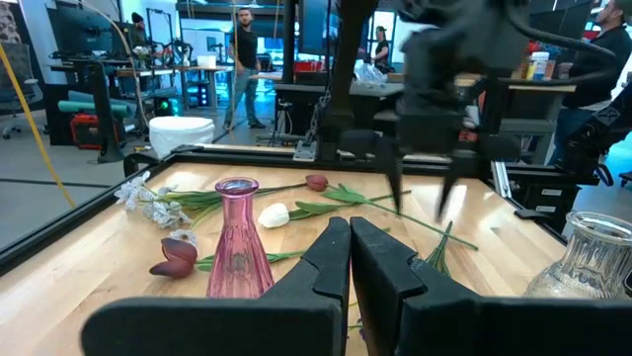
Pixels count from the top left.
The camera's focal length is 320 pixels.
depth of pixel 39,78 178.9 inches
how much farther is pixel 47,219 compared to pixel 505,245 75.6 inches
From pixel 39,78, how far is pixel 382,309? 243.9 inches
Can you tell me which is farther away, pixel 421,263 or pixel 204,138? pixel 204,138
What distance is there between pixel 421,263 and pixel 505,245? 18.6 inches
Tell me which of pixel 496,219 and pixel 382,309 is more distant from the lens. pixel 496,219
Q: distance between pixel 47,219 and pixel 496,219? 117.6 inches
